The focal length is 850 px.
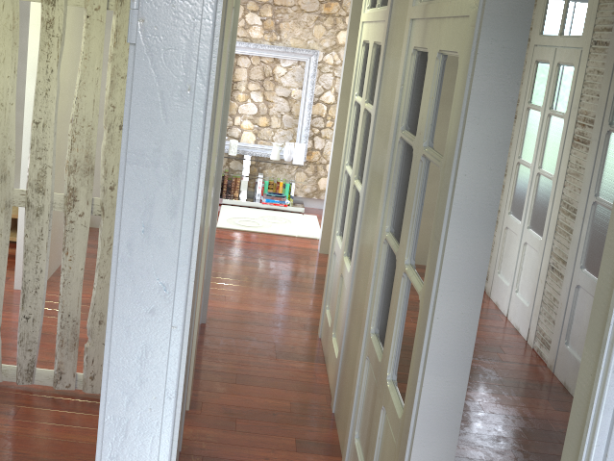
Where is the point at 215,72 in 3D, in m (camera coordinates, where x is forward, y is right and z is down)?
(1.29, -0.14, -0.24)

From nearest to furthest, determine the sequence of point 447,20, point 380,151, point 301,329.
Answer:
point 447,20
point 380,151
point 301,329

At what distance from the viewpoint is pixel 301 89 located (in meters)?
9.61

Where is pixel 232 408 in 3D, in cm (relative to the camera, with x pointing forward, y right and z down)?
(453, -40, 94)

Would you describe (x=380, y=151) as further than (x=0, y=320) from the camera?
No

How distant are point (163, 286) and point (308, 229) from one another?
746 cm

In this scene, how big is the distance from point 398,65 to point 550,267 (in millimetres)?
2701

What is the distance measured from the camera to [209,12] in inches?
49.1

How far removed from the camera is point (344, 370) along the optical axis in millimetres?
4443

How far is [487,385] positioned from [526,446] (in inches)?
30.3

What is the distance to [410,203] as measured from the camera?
10.5 ft

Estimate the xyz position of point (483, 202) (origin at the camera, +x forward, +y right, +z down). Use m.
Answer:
(2.56, 0.52, -0.08)

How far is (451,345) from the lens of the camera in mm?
2661

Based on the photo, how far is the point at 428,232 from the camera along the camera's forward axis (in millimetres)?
7970

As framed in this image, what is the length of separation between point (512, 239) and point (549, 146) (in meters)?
0.92

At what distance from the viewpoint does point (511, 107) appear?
8.20 feet

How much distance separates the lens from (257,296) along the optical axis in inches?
254

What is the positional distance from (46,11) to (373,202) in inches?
71.3

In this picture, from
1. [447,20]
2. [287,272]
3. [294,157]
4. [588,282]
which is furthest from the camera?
[294,157]

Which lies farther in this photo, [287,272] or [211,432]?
[287,272]

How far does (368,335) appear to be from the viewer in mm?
3817

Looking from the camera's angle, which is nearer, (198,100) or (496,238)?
(198,100)

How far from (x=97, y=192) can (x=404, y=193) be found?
4.60 m
